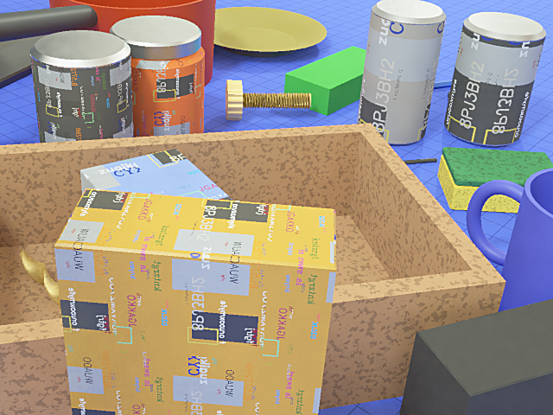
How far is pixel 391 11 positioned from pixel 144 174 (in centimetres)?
29.7

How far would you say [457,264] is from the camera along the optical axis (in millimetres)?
431

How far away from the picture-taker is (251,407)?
278 millimetres

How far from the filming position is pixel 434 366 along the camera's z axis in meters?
0.370

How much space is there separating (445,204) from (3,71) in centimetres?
46.7

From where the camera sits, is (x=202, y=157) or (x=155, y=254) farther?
(x=202, y=157)

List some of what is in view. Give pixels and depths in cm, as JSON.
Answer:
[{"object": "can", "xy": [82, 86], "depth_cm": 55.4}, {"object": "jar", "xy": [165, 74], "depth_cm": 61.8}]

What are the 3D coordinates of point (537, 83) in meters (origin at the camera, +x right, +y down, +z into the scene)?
(0.299, -0.142, 0.873)

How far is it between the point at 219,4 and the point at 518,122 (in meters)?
0.504

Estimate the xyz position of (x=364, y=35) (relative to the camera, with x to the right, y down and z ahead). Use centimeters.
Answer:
(11.3, -22.3, 98.4)

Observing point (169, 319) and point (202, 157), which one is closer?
point (169, 319)

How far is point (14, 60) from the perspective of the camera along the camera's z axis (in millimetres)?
805

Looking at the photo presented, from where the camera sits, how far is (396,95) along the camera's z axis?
68.0 centimetres

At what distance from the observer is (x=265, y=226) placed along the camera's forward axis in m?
0.262

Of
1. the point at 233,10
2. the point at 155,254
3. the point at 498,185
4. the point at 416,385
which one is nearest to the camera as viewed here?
the point at 155,254

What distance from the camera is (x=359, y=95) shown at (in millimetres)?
795

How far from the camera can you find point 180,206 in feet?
0.884
